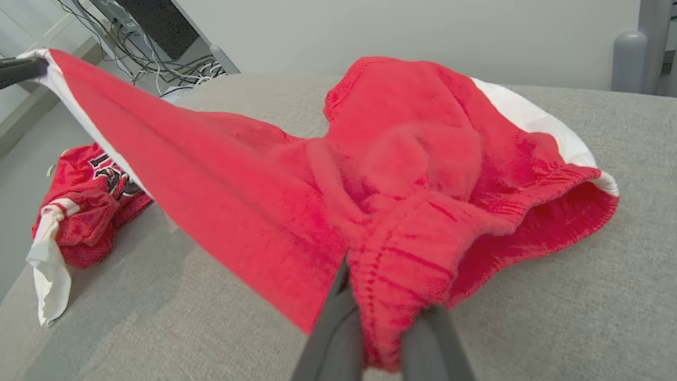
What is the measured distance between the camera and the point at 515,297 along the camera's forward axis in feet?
0.694

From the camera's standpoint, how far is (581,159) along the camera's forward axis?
0.701ft

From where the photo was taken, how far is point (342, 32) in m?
0.757

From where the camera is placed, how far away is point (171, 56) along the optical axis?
1.718m

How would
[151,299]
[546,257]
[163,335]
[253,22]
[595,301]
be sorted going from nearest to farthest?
[595,301] < [546,257] < [163,335] < [151,299] < [253,22]

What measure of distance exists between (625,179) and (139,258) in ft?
1.413

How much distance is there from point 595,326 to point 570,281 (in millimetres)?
27

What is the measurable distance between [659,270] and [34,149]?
8.678 ft

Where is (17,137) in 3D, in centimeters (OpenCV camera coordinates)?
(-179.9, -29.6, 231.6)

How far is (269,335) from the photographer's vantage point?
10.81 inches

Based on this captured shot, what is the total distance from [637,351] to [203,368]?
27.6 centimetres

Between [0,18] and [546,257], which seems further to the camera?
[0,18]

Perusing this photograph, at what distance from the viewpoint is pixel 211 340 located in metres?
0.297

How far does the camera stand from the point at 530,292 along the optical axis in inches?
8.25

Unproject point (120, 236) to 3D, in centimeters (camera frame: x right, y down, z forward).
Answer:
(-24.0, 5.1, 44.9)

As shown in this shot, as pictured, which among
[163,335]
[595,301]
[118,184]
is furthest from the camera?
[118,184]

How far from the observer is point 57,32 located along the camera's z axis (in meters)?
2.359

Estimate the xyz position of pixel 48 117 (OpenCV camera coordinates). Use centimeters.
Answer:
(-164.1, -41.5, 234.1)

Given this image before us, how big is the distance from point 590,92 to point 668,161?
0.094m

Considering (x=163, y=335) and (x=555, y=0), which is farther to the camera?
(x=555, y=0)

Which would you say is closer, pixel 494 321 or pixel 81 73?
pixel 494 321

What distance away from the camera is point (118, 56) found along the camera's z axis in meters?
1.793
